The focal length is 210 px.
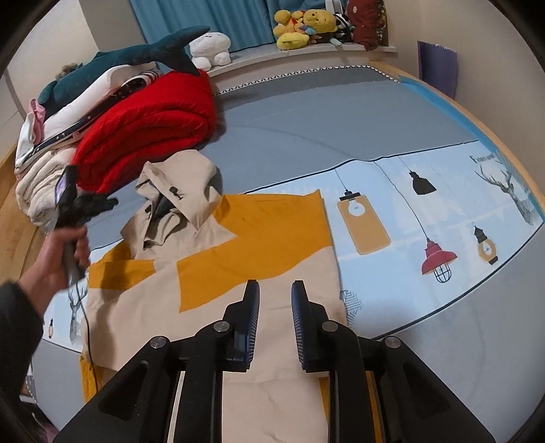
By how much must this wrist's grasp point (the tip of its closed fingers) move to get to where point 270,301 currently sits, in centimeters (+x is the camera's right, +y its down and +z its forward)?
(-0.5, 5.6, 14.1)

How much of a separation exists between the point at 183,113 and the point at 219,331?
575 mm

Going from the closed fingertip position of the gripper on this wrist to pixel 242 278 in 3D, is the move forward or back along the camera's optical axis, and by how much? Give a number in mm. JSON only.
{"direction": "forward", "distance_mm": 165}

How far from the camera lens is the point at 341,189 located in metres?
0.362

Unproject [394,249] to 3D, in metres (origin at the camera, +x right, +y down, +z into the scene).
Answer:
(0.179, 0.028, 0.278)

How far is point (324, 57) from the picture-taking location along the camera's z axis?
731 millimetres

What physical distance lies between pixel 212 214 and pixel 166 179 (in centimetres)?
16.5

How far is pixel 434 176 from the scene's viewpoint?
32.7 centimetres

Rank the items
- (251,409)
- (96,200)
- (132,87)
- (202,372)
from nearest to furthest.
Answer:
1. (202,372)
2. (251,409)
3. (96,200)
4. (132,87)

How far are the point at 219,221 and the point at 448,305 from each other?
390 millimetres

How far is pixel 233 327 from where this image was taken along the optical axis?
3.12 inches

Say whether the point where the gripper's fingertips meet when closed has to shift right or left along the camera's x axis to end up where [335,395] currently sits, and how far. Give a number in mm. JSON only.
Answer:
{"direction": "right", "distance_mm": 18}

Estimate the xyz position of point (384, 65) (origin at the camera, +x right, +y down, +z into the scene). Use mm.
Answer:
(535, -799, 674)

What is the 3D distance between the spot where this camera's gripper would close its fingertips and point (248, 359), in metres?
0.063

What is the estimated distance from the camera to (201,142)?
0.582 metres

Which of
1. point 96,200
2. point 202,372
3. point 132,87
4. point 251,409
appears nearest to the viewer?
point 202,372

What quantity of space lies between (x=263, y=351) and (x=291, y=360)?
3.7 cm

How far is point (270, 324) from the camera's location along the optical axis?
0.253 meters

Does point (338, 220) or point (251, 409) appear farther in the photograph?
point (338, 220)

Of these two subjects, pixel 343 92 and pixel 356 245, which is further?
pixel 343 92

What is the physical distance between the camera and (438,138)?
38.3 centimetres

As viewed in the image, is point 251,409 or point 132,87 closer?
point 251,409

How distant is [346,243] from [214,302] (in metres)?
0.212

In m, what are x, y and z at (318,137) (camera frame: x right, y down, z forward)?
(0.107, -0.226, 0.467)

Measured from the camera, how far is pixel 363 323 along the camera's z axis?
0.772ft

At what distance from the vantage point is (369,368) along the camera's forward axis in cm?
6.5

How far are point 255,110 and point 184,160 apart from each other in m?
0.323
